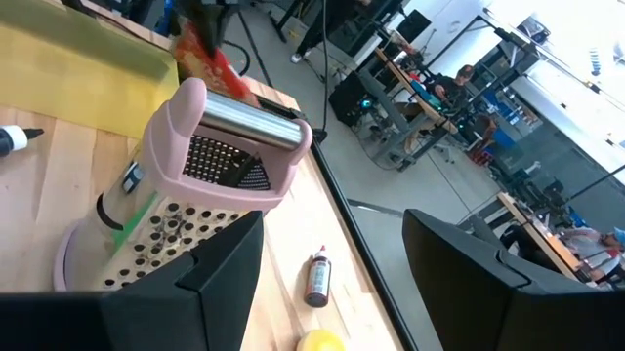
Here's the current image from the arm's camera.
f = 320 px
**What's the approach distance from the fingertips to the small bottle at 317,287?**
0.298 meters.

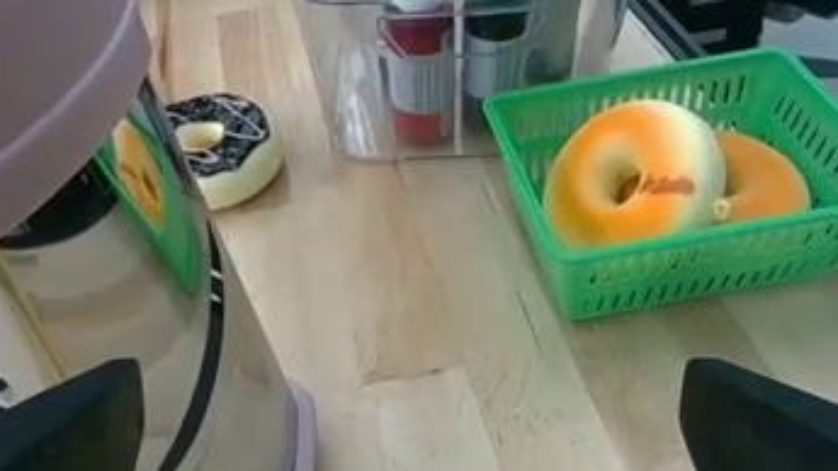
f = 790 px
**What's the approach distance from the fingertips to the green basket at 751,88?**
0.296 meters.

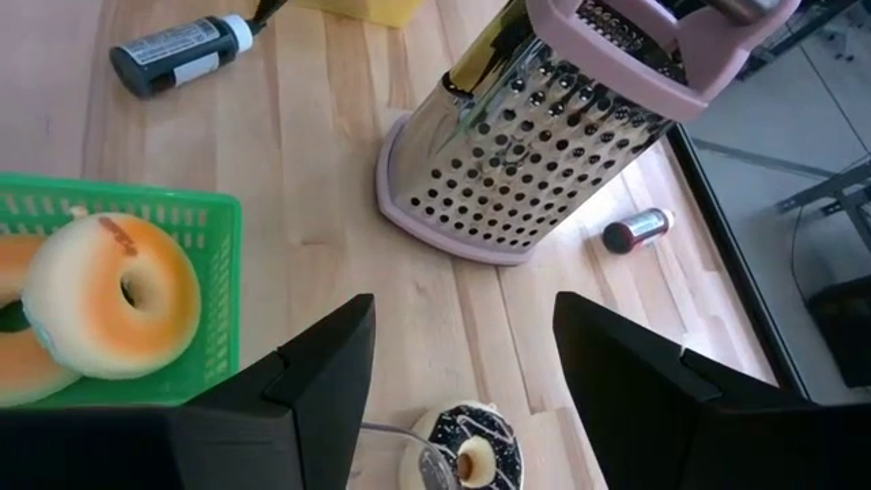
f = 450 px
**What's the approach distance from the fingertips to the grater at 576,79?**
0.149 meters.

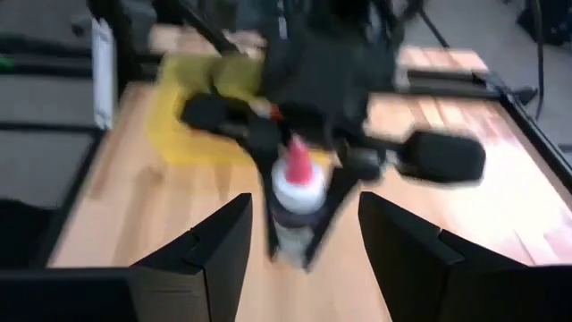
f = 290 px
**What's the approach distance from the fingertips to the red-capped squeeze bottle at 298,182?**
0.038 meters.

